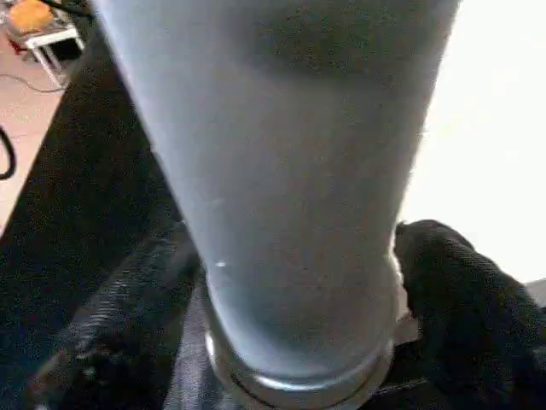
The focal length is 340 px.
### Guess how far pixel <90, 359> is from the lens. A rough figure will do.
Somewhere near 6 centimeters.

